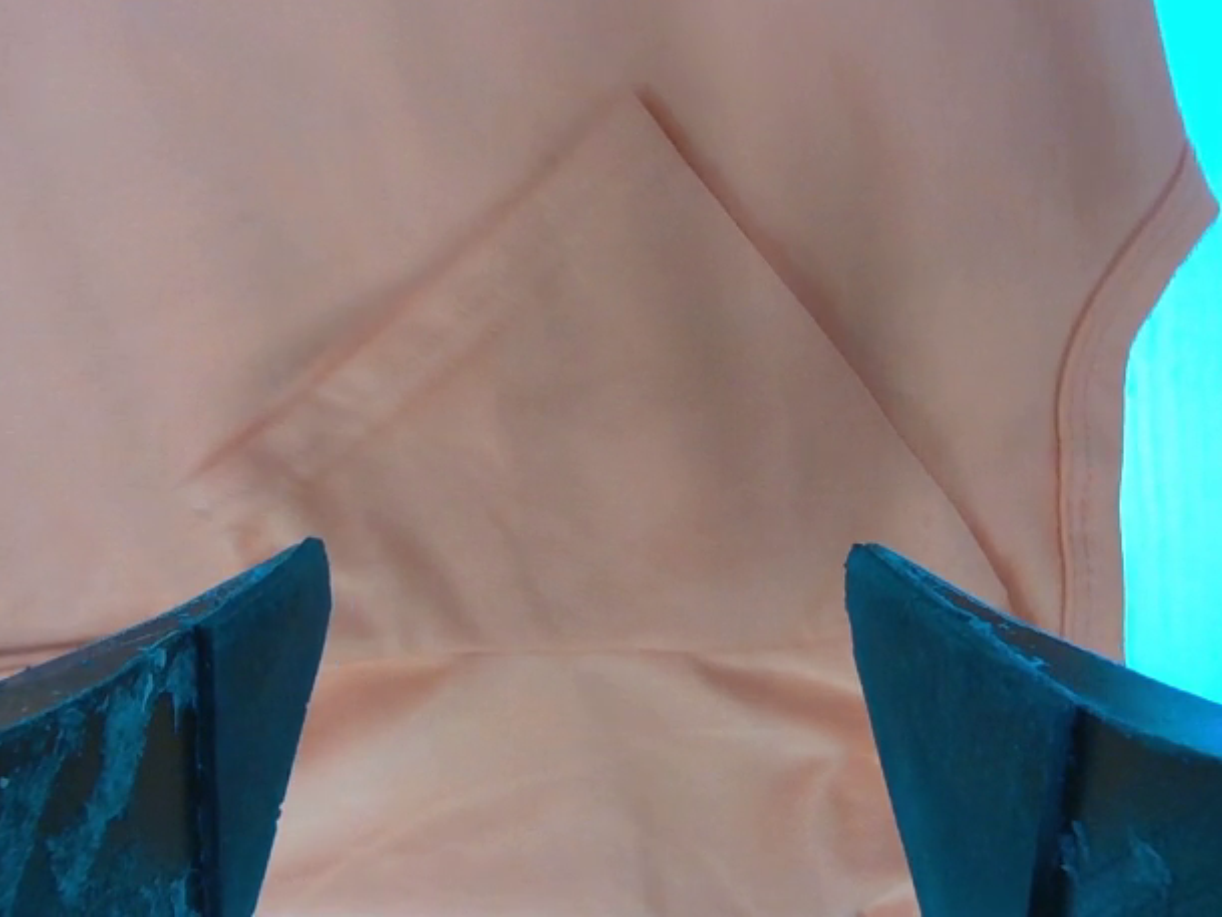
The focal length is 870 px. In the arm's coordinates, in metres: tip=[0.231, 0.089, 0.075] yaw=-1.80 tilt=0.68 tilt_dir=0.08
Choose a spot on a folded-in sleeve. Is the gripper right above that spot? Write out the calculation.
Folded-in sleeve: at (600, 396)
Going straight down, the gripper lands at: (652, 469)
Offset right in the picture ≈ -0.013 m
Offset up in the picture ≈ 0.017 m
Picture right, in the arm's axes = (cos(yaw), sin(yaw)) = (cos(-1.80), sin(-1.80)) = (-0.227, -0.974)
Picture up, in the arm's axes = (-sin(yaw), cos(yaw)) = (0.974, -0.227)
Move = offset right * picture right + offset up * picture up = -0.013 * (-0.227, -0.974) + 0.017 * (0.974, -0.227) = (0.020, 0.009) m
Goal = tip + move = (0.231, 0.089) + (0.020, 0.009) = (0.251, 0.098) m
Length of the move = sqrt(0.020^2 + 0.009^2) = 0.022 m
Lined up (within 0.02 m)? 0.022 >= 0.02, so no
